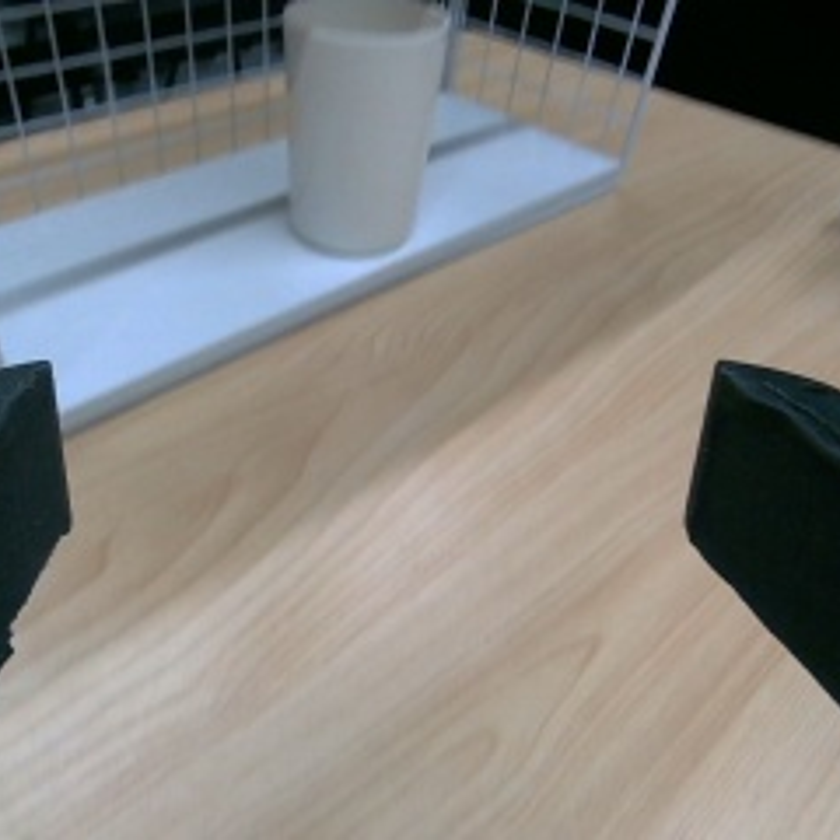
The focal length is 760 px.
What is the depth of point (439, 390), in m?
0.33
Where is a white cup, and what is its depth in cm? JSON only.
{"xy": [365, 43], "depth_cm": 30.2}
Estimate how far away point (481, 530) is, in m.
0.27
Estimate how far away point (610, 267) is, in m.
0.41
